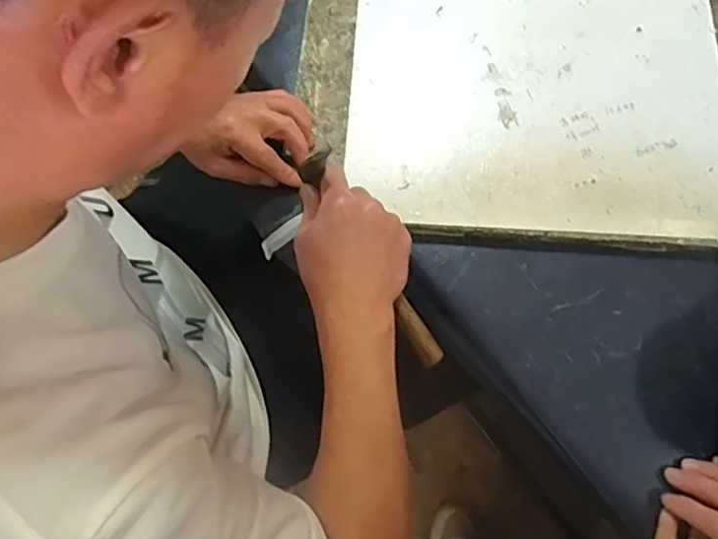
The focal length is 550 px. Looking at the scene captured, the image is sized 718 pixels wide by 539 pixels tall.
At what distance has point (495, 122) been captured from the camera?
0.530m

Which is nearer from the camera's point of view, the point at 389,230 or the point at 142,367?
the point at 142,367

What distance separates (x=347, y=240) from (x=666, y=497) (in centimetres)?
33.7

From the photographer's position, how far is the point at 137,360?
349 millimetres

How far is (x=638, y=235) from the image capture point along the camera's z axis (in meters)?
0.499

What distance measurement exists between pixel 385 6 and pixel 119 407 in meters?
0.462

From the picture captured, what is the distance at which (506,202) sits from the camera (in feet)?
1.674

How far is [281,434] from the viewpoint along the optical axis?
0.641m

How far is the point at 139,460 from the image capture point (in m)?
0.282

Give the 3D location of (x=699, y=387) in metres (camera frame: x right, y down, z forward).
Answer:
(0.305, 0.105, 0.479)

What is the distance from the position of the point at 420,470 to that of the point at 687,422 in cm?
74.1

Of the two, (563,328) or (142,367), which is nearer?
(142,367)

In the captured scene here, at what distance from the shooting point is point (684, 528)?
442 mm

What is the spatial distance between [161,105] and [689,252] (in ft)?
1.553

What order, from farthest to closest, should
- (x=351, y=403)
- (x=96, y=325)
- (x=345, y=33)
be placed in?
1. (x=345, y=33)
2. (x=351, y=403)
3. (x=96, y=325)

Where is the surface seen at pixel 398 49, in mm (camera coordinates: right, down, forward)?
(42, -230, 552)

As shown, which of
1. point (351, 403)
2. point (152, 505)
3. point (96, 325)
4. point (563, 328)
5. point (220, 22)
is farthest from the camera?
point (563, 328)

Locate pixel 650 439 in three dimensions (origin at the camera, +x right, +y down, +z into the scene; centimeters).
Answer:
(25.3, 14.6, 47.3)

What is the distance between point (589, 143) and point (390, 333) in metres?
0.290

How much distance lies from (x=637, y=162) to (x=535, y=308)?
0.591 feet

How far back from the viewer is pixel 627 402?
0.481 m

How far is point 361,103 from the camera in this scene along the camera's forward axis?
539 mm

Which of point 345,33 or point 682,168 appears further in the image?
point 345,33
